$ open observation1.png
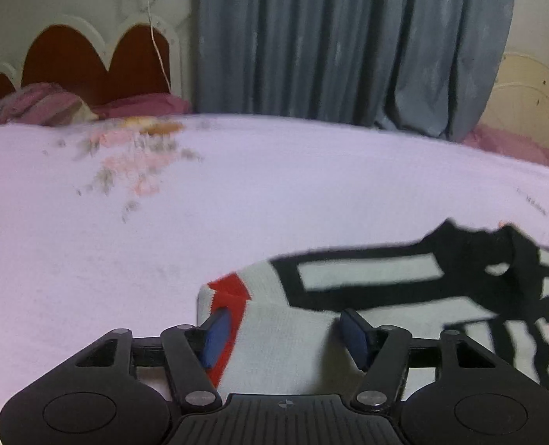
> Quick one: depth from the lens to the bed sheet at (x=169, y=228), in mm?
210
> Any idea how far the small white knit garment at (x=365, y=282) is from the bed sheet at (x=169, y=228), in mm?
144
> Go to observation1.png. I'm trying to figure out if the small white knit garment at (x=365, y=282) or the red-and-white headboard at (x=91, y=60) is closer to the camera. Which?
small white knit garment
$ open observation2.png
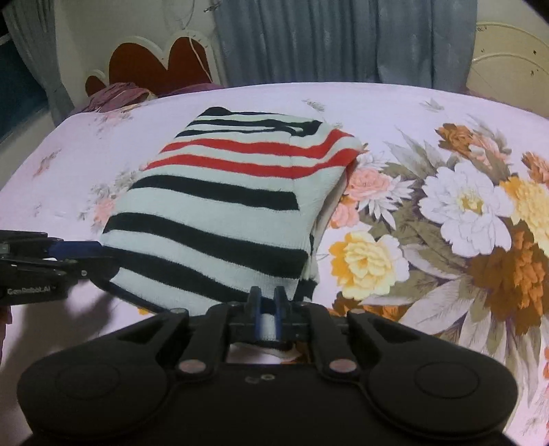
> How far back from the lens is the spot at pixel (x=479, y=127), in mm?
290
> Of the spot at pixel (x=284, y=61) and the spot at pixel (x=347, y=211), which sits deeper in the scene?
spot at pixel (x=284, y=61)
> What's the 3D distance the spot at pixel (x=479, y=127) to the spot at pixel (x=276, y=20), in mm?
1295
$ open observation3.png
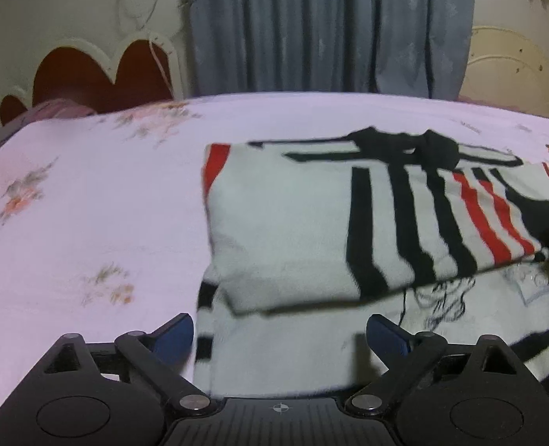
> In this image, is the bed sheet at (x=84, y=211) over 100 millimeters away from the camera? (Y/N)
Y
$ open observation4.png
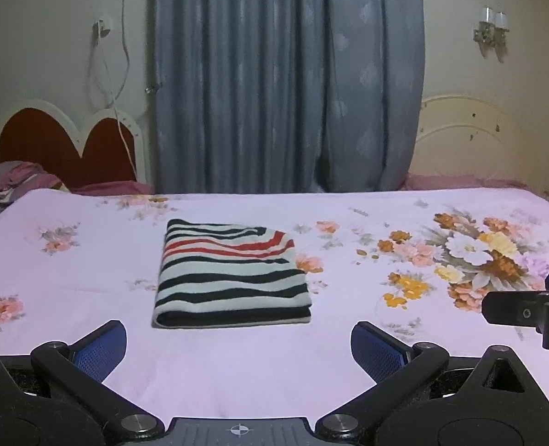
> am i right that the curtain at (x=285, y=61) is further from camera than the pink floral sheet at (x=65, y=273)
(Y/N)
Y
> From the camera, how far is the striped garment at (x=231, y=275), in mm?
573
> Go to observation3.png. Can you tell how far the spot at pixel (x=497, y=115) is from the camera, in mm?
472
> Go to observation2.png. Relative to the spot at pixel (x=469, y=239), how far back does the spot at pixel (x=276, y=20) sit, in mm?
856
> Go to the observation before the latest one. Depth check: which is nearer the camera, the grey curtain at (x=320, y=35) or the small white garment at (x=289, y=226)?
small white garment
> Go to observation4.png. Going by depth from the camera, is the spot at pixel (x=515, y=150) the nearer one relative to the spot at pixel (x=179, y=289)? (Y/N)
N
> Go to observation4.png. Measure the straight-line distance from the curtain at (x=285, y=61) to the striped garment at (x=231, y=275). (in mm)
1522
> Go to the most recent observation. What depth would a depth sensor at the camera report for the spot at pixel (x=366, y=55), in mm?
1590
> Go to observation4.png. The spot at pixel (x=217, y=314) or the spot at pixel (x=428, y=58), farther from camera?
spot at pixel (x=428, y=58)
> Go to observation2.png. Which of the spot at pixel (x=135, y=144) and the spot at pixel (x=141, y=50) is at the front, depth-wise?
spot at pixel (x=135, y=144)
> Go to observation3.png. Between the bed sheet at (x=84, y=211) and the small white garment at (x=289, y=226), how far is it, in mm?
216
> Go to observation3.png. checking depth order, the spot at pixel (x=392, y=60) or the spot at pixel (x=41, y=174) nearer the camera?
spot at pixel (x=41, y=174)
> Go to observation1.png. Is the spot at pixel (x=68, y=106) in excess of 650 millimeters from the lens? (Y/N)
Y
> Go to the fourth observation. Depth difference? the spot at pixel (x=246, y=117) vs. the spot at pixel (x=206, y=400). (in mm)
1536
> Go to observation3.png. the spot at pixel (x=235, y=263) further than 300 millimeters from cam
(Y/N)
N
